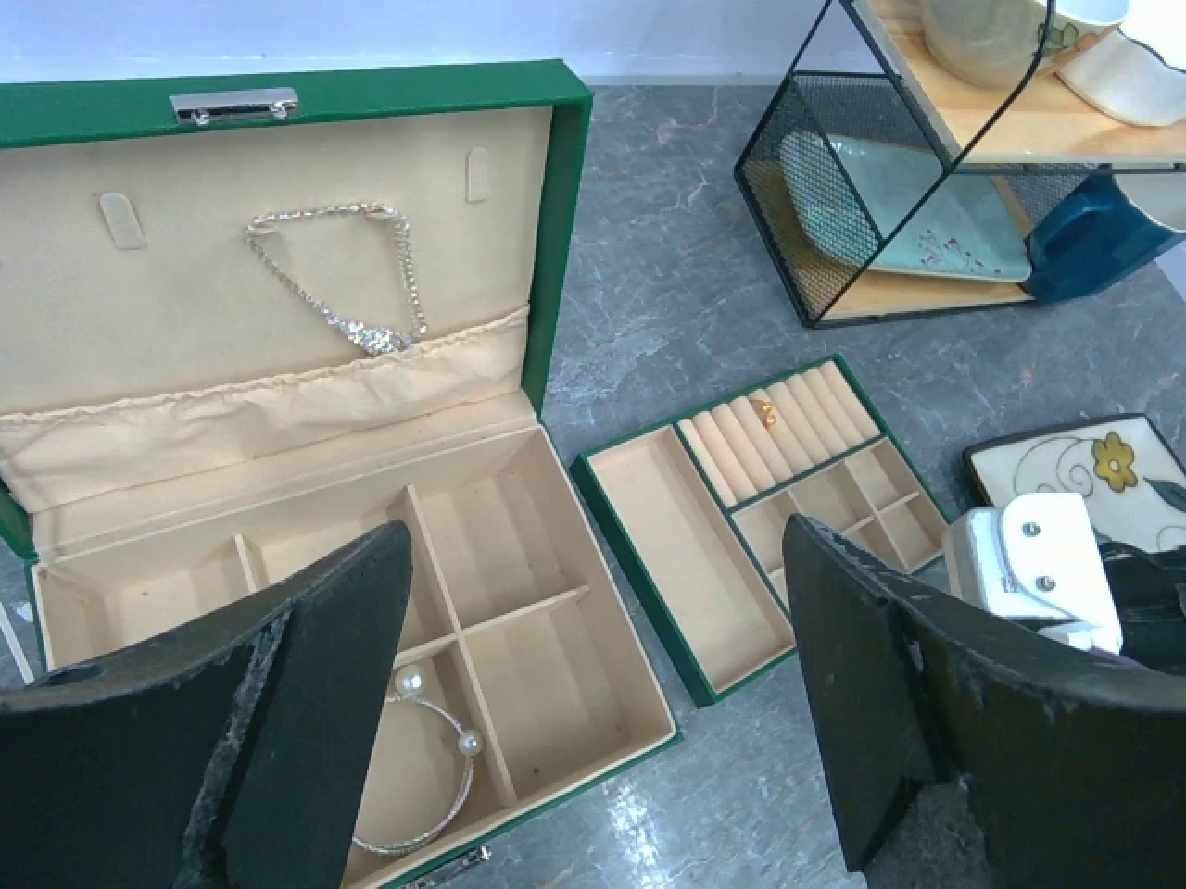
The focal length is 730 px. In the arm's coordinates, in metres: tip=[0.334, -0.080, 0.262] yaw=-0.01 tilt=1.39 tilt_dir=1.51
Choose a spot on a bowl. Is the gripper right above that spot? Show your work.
Bowl: pixel (983, 37)
Spot straight below the gripper: (481, 706)
Gap right in the picture ≈ 0.235 m
Gap up in the picture ≈ 0.337 m
Picture right, in the arm's axes = (cos(yaw), sin(yaw)) = (cos(-0.01), sin(-0.01)) = (1.000, -0.010)
Picture up, in the arm's axes = (-sin(yaw), cos(yaw)) = (0.010, 1.000)
Move = gap right × picture right + gap up × picture up = 0.235 × (1.000, -0.010) + 0.337 × (0.010, 1.000) = (0.238, 0.335) m
Target = tip + move = (0.334, -0.080) + (0.238, 0.335) = (0.572, 0.255) m
Length of the move = √(0.238² + 0.335²) = 0.411 m
Lined up (within 0.02 m)? 0.411 ≥ 0.02, so no
